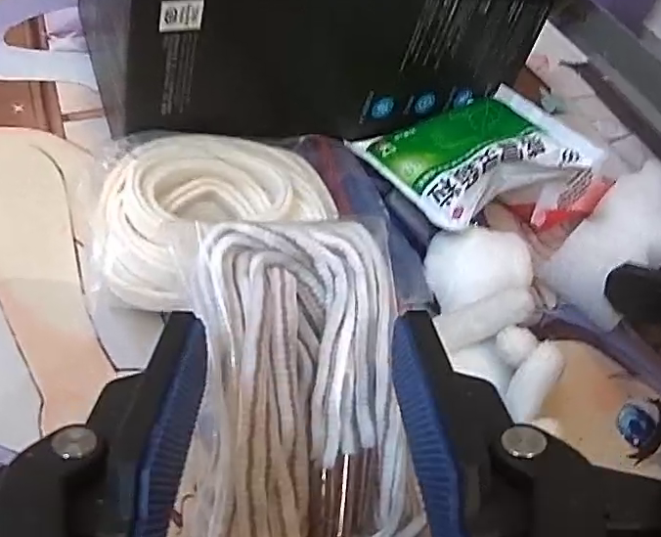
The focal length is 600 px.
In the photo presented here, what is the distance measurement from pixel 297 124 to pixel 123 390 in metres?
0.144

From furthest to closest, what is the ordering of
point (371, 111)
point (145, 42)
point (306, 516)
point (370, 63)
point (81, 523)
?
point (371, 111) > point (370, 63) > point (145, 42) > point (306, 516) > point (81, 523)

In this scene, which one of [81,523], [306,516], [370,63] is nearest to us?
[81,523]

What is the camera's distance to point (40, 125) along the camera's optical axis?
0.664ft

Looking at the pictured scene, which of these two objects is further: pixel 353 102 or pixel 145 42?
pixel 353 102

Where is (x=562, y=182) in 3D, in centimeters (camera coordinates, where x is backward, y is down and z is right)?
(-22.2, -3.1, 9.2)

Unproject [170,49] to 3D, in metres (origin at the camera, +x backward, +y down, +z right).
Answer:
(-0.164, -0.064, -0.047)

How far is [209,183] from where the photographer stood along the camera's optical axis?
0.602 ft

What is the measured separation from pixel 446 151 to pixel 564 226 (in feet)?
0.184

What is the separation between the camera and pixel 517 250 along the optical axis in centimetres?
19.5

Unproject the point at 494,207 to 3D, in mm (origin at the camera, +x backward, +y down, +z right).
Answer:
(-237, -23, 66)

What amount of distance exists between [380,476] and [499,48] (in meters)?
0.184

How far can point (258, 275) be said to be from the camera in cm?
13.2

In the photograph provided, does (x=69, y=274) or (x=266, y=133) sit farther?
(x=266, y=133)

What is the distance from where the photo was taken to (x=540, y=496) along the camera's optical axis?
0.073 meters

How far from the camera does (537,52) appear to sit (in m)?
0.349

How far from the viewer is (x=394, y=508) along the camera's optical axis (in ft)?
0.414

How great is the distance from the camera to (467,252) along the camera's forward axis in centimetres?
19.2

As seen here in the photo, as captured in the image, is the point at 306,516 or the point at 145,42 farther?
the point at 145,42

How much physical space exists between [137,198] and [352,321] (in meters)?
0.074

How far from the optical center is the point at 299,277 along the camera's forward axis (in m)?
0.135

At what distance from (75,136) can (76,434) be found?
0.155 metres

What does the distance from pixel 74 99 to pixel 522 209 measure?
18.5 cm
